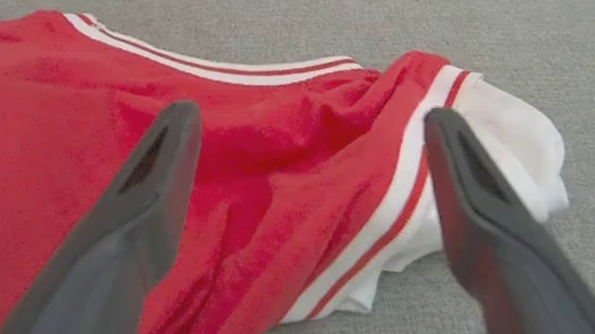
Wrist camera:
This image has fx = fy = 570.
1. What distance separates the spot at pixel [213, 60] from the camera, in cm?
Measured from the camera, the spot at pixel [213, 60] is 27.1 cm away.
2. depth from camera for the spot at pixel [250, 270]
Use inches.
The distance between the lens and the spot at pixel [250, 270] is 6.2 in.
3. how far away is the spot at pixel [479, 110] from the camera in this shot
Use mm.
The distance from the camera to the spot at pixel [479, 110] is 202 mm.
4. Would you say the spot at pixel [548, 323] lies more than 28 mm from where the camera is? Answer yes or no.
Yes
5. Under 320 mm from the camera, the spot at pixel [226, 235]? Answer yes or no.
Yes
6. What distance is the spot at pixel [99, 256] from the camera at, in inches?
In this image, the depth of the spot at pixel [99, 256] is roughly 2.9 in.
